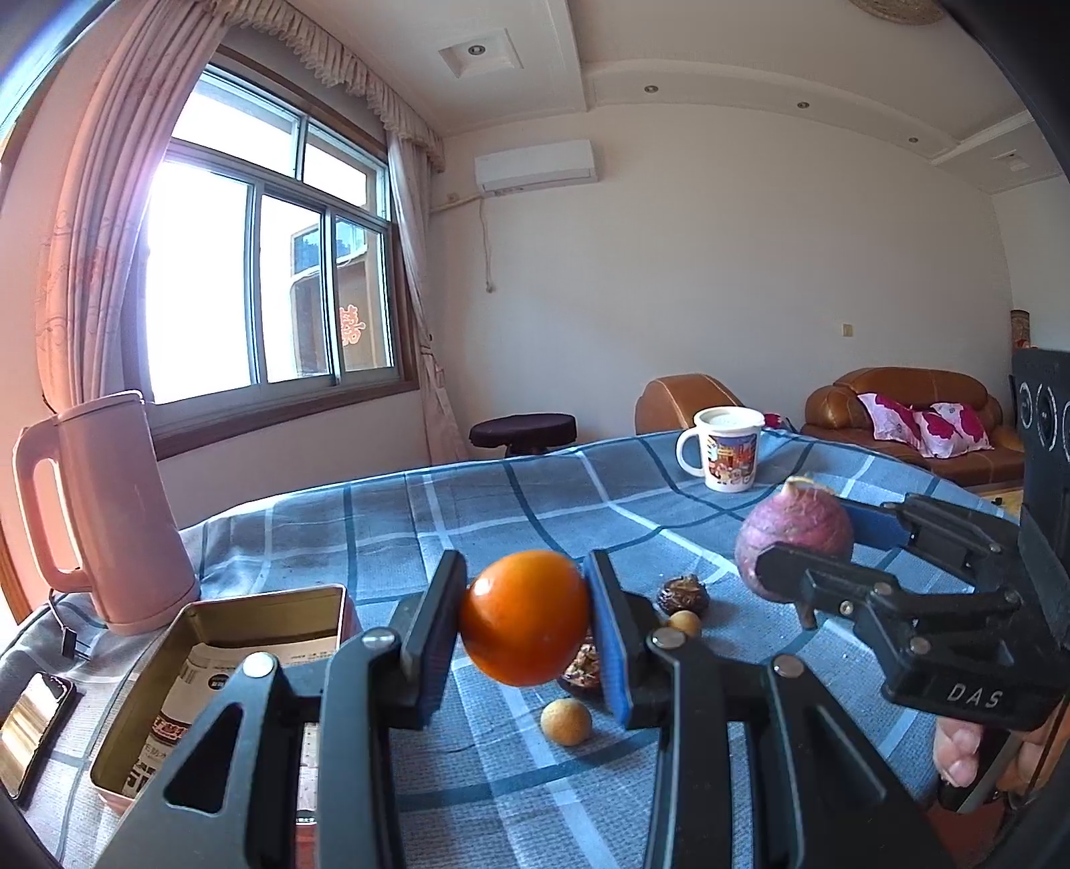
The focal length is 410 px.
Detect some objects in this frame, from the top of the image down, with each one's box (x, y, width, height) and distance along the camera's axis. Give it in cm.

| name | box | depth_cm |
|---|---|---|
| white air conditioner | [475, 140, 123, 55] | 211.8 |
| brown leather sofa | [635, 373, 108, 61] | 146.5 |
| white printed mug | [676, 406, 88, 87] | 47.0 |
| dark round stool | [469, 413, 108, 44] | 218.0 |
| dried brown mushroom | [657, 574, 53, 42] | 26.7 |
| round tan longan | [668, 610, 34, 28] | 23.0 |
| dried brown mushroom | [558, 634, 44, 65] | 20.2 |
| round tan longan | [540, 698, 52, 49] | 17.0 |

